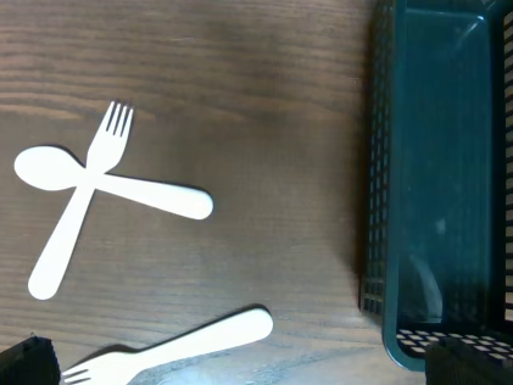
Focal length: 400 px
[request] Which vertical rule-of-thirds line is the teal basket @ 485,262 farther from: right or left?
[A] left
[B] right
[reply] A
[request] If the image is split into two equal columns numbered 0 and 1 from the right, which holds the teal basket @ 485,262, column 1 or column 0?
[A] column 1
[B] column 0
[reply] B
